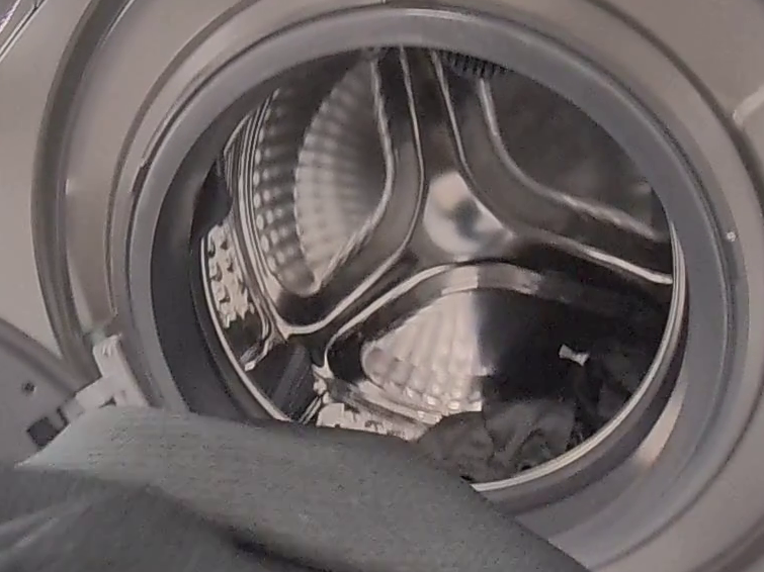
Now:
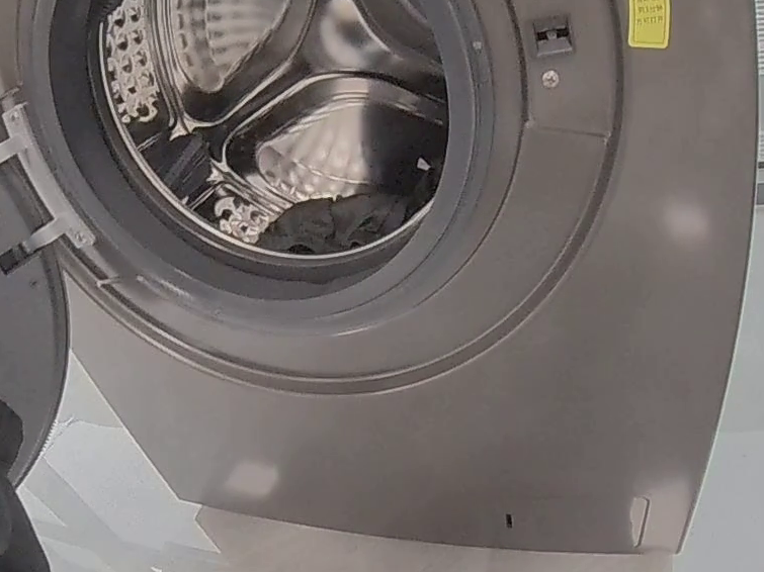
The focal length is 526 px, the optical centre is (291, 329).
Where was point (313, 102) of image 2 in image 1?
[423, 296]
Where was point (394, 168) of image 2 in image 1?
[520, 358]
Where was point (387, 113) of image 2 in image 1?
[508, 298]
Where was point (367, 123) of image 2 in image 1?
[488, 312]
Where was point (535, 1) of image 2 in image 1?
out of view
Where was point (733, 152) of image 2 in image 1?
out of view
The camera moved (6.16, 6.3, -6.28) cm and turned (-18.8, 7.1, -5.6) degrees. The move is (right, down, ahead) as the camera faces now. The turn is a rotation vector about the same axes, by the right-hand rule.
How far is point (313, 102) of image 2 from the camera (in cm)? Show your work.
Same point in image 1: (423, 296)
Lens distortion: too large to triangulate
Estimated depth ≈ 57.4 cm
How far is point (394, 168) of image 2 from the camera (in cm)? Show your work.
Same point in image 1: (520, 358)
Lens distortion: too large to triangulate
Estimated depth ≈ 59.9 cm
